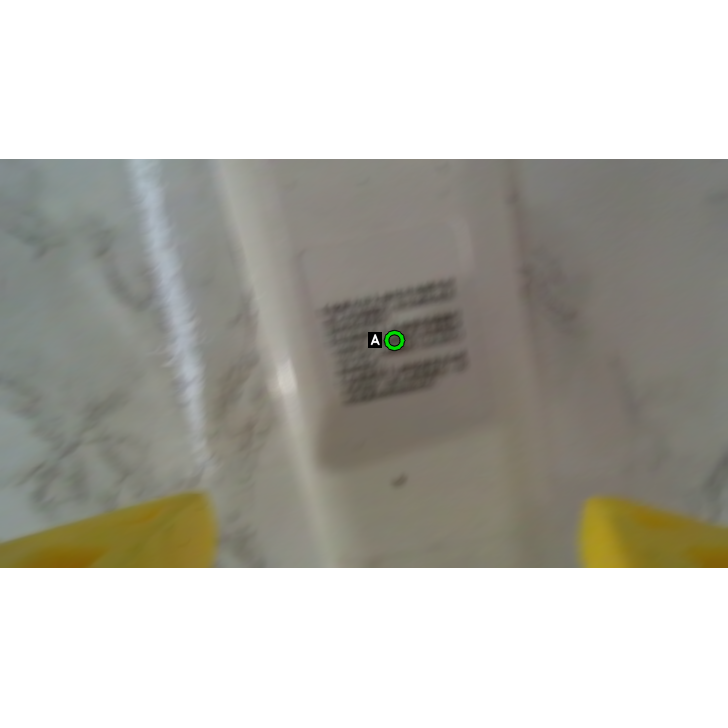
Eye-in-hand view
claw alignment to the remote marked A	Left: 1mm / up: 31mm.
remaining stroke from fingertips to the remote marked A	15mm.
